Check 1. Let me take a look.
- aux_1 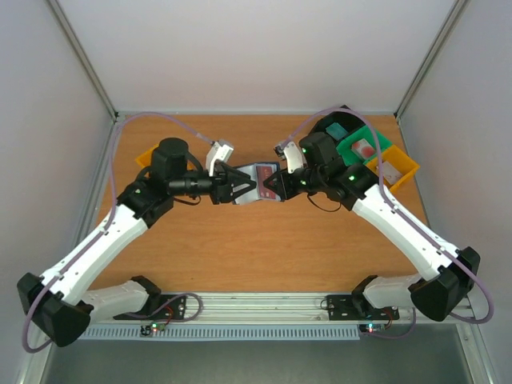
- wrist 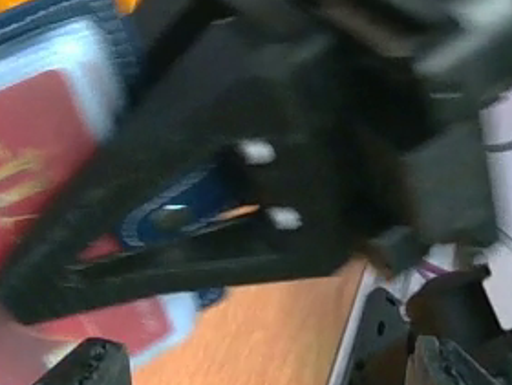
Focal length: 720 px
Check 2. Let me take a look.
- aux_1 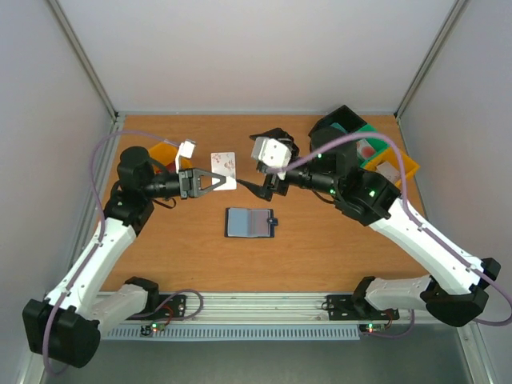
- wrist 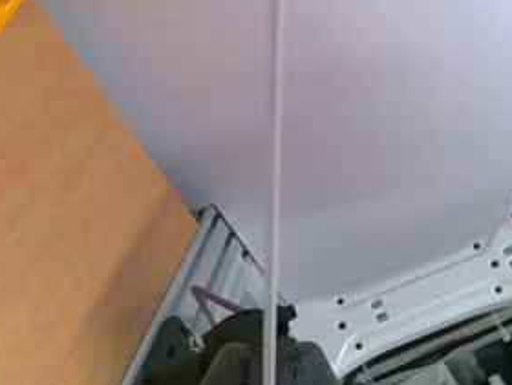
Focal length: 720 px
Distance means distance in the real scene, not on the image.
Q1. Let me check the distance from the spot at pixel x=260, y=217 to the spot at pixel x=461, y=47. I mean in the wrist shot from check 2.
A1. 31.0 cm.

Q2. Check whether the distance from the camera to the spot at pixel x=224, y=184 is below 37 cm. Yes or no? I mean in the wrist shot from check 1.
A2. Yes.

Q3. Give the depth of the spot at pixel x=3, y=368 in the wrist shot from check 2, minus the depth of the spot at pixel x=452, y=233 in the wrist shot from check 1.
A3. 34.9 cm.

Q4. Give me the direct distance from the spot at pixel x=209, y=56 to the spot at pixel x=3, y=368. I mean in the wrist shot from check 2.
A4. 40.8 cm.

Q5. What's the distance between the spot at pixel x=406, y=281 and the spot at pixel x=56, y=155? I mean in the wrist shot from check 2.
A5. 33.4 cm.

